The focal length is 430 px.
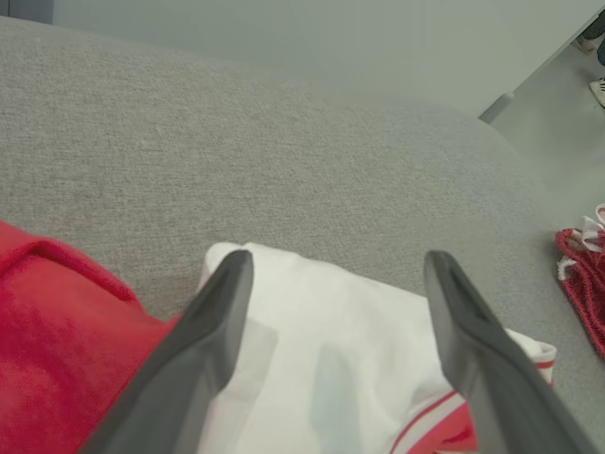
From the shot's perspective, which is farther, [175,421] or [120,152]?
[120,152]

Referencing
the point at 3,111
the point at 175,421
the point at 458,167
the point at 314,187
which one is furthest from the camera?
the point at 458,167

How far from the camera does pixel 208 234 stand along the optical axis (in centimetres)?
20.2

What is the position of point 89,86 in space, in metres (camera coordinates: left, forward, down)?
(0.111, 0.229, -0.074)

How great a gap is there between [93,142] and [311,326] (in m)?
0.14

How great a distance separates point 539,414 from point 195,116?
23.4 cm

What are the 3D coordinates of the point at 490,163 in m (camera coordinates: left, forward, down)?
(-0.195, 0.431, -0.067)

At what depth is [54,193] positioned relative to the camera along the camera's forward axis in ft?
0.58

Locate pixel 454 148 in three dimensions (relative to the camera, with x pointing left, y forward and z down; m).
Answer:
(-0.149, 0.407, -0.077)

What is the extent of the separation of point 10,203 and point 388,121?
11.64 inches

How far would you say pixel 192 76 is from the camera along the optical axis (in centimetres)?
28.4

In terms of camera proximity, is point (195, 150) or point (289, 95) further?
point (289, 95)

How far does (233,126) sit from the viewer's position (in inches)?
10.32

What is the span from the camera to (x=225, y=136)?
0.829 ft

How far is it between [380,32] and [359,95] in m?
0.39

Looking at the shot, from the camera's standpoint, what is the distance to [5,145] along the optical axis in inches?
7.17

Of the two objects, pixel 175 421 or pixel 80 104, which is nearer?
pixel 175 421

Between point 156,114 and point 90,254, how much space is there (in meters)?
0.10

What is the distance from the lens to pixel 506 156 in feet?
1.54

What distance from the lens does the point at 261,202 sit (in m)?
0.23

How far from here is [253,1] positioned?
60.0 centimetres

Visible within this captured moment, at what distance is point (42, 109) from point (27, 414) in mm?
152

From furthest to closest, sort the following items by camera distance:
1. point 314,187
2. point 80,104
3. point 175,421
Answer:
point 314,187 → point 80,104 → point 175,421
